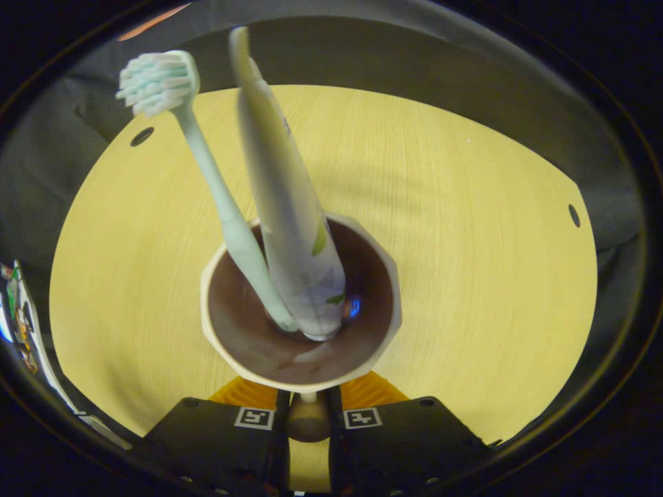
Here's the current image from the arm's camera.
Prompt: At what distance from the camera does the spot at pixel column 173, row 284 appear?
Response: The camera is 8.7 inches from the spot at pixel column 173, row 284.

Prompt: what is distance of the spot at pixel column 456, row 143 to the camera
Response: It's 12.5 inches away.

Prompt: Estimate how far from the lens the spot at pixel column 376, row 225 is.
Response: Around 10.2 inches.

Prompt: Quick one: depth of the spot at pixel column 406, row 405?
Response: I'd estimate 2.5 inches.

Prompt: Straight-line distance, the spot at pixel column 174, row 255 to the spot at pixel column 313, row 408?
Response: Roughly 10.1 inches in a straight line.

Prompt: how far the spot at pixel column 173, row 284 from the spot at pixel column 323, row 135
Response: Close to 12.2 inches.

Prompt: i need the depth for the spot at pixel column 313, row 408
Response: Depth: 2.8 inches.

Prompt: Is the spot at pixel column 174, row 255 nearer the camera than the spot at pixel column 323, row 135 is? (yes/no)
Response: yes

